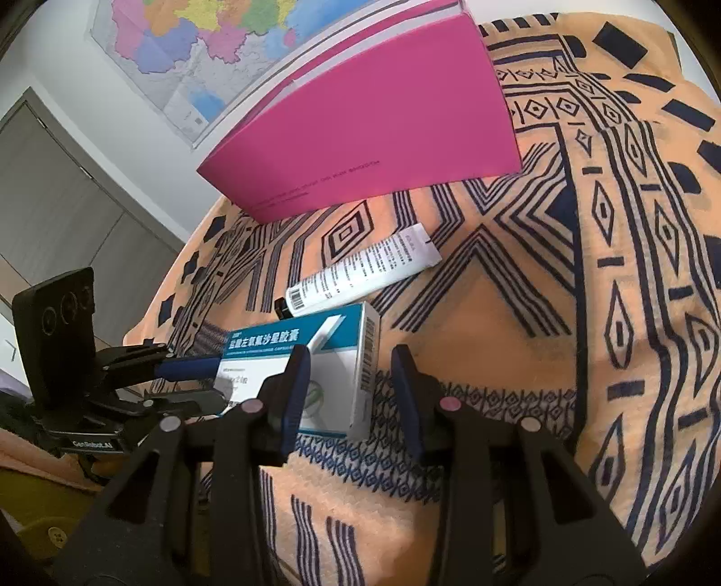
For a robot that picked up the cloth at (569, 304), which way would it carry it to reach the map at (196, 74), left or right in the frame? Left.
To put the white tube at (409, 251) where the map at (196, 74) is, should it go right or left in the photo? Left.
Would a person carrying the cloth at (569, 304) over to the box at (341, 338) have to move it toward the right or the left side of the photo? Left.
